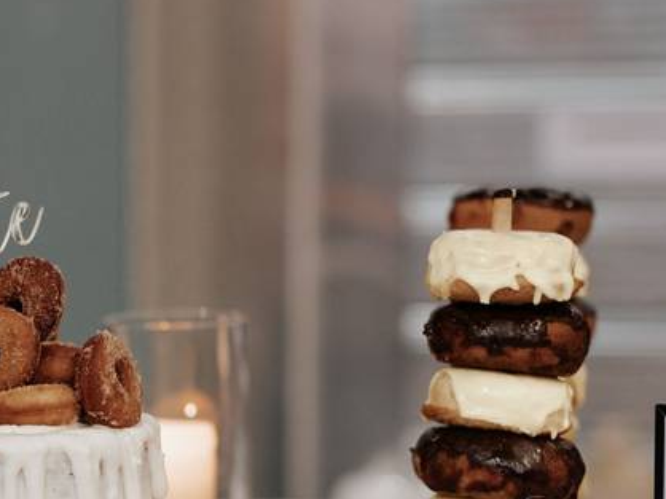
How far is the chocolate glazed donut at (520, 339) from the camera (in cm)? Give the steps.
Edge pixels: (424, 337), (595, 333)
True size ≈ 10.1 cm
Size in pixels = √((595 - 424)² + (337 - 333)²) = 171 px
Focal length ≈ 1920 px
Distance = focal length × true size / size in pixels = 1920 × 10.1 / 171 = 113.4 cm
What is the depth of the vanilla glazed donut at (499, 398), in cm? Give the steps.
Edge pixels: (427, 393), (575, 411)
True size ≈ 8.9 cm
Size in pixels = √((575 - 427)² + (411 - 393)²) = 149 px
Distance = focal length × true size / size in pixels = 1920 × 8.9 / 149 = 114.7 cm
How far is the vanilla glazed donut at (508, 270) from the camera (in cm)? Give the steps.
Edge pixels: (426, 268), (589, 268)
True size ≈ 9.6 cm
Size in pixels = 589 - 426 = 163 px
Distance = focal length × true size / size in pixels = 1920 × 9.6 / 163 = 113.1 cm
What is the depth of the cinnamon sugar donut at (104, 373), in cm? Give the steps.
Edge pixels: (99, 330), (121, 429)
True size ≈ 5.8 cm
Size in pixels = √((121 - 99)² + (429 - 330)²) = 101 px
Distance = focal length × true size / size in pixels = 1920 × 5.8 / 101 = 110.3 cm
